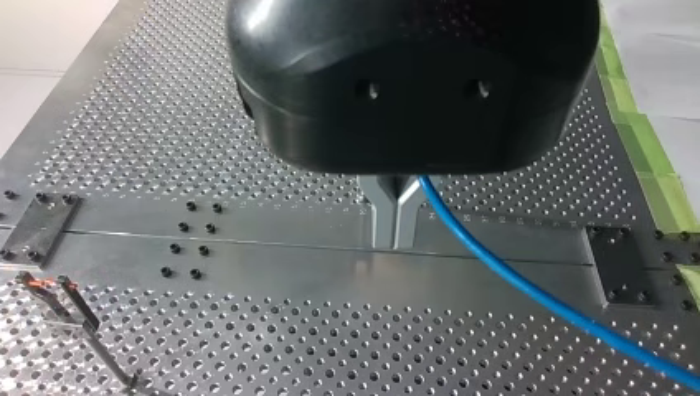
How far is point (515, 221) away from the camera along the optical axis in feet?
1.878

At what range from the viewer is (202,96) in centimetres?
71.1

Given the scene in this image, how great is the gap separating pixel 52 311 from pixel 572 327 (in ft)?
1.454

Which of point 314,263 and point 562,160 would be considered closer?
point 314,263

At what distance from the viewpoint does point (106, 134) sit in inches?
25.81

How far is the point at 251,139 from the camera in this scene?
0.655m

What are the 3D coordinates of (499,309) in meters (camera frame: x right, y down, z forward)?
(0.143, 0.095, 0.499)

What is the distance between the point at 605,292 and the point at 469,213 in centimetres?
16.0

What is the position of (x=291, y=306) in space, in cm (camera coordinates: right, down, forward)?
(-6.4, 9.2, 49.7)

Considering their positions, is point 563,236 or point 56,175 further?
point 56,175

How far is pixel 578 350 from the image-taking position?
47.3cm

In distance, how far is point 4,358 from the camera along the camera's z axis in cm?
45.6

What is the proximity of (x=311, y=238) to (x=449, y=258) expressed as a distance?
0.499 feet

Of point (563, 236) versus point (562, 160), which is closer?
point (563, 236)

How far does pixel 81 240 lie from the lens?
544 millimetres

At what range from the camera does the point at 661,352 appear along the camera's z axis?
0.472m

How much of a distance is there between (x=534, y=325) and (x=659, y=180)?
28.2 centimetres
